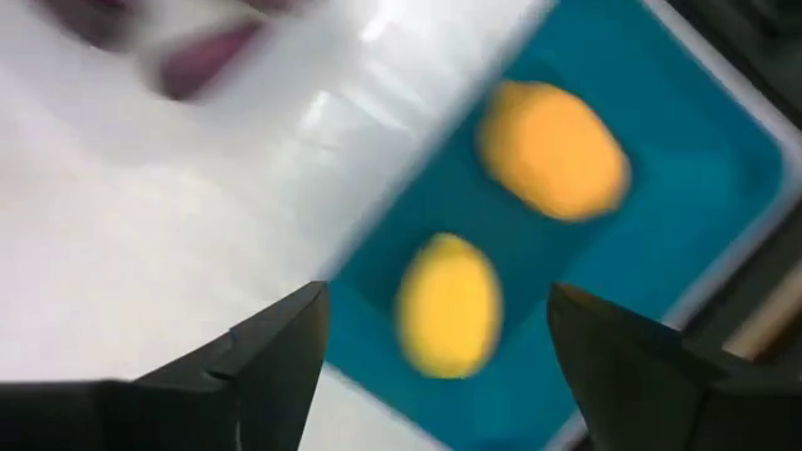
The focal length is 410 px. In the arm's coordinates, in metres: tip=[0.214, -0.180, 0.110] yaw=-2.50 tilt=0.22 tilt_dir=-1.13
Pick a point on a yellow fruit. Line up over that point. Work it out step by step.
Yellow fruit: pixel (449, 293)
Going straight down, the gripper lands at: (413, 233)
Error right in the picture ~ 0.014 m
Error up in the picture ~ -0.021 m
Picture right, in the arm's axes = (cos(yaw), sin(yaw)) = (cos(-2.50), sin(-2.50)) = (-0.801, -0.598)
Picture up, in the arm's axes = (-sin(yaw), cos(yaw)) = (0.598, -0.801)
Move = error right * picture right + error up * picture up = 0.014 * (-0.801, -0.598) + (-0.021) * (0.598, -0.801) = (-0.024, 0.008) m
Target = tip + move = (0.214, -0.180) + (-0.024, 0.008) = (0.190, -0.172) m
Distance to move = sqrt((-0.024)**2 + 0.008**2) = 0.025 m
Lined up to begin with (within 0.02 m)? 0.025 >= 0.02, so no
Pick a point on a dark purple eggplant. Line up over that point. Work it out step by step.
Dark purple eggplant: pixel (193, 64)
Going straight down, the gripper lands at: (413, 233)
Error right in the picture ~ -0.101 m
Error up in the picture ~ 0.082 m
Picture right, in the arm's axes = (cos(yaw), sin(yaw)) = (cos(-2.50), sin(-2.50)) = (-0.801, -0.598)
Picture up, in the arm's axes = (-sin(yaw), cos(yaw)) = (0.598, -0.801)
Move = error right * picture right + error up * picture up = -0.101 * (-0.801, -0.598) + 0.082 * (0.598, -0.801) = (0.130, -0.005) m
Target = tip + move = (0.214, -0.180) + (0.130, -0.005) = (0.344, -0.185) m
Distance to move = sqrt(0.130**2 + (-0.005)**2) = 0.130 m
Lined up to begin with (within 0.02 m)? 0.130 >= 0.02, so no
